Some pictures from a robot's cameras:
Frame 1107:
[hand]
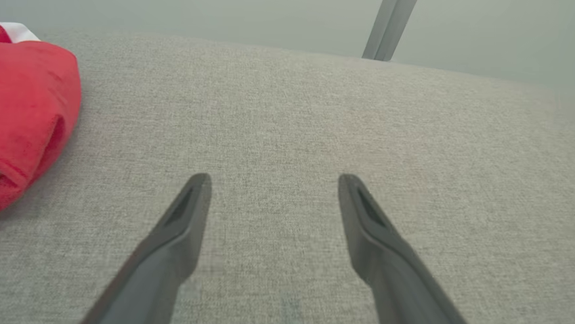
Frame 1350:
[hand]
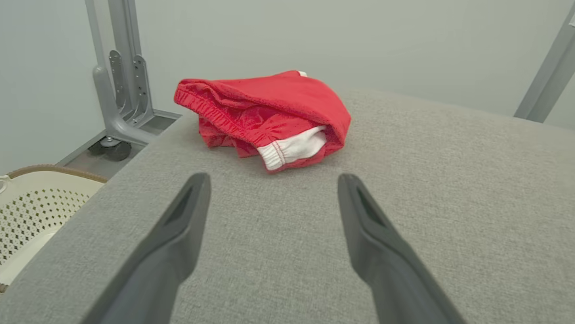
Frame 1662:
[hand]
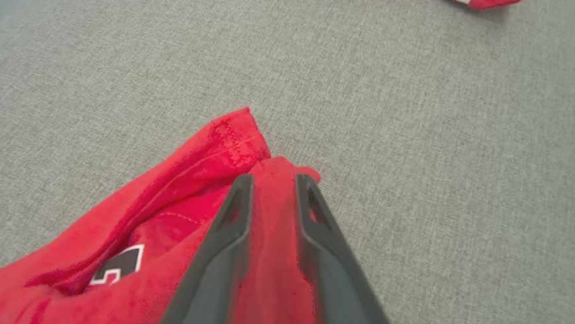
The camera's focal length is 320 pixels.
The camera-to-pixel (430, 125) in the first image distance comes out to 272 mm.
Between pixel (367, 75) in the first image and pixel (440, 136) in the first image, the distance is 110 mm.
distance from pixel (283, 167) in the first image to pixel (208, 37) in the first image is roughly 504 mm
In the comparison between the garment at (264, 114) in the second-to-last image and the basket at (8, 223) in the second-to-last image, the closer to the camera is the garment.
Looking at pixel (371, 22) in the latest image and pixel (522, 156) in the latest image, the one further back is pixel (371, 22) in the latest image.
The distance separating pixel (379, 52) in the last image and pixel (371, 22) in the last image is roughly 27 mm.
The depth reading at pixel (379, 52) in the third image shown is 205 mm.
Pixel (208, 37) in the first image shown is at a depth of 614 mm.
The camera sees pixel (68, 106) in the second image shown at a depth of 689 mm.
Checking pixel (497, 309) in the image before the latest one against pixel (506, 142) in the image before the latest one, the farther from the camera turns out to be pixel (506, 142) in the image before the latest one.
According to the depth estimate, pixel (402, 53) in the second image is 740 mm from the camera.
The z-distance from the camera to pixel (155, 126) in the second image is 931 mm.
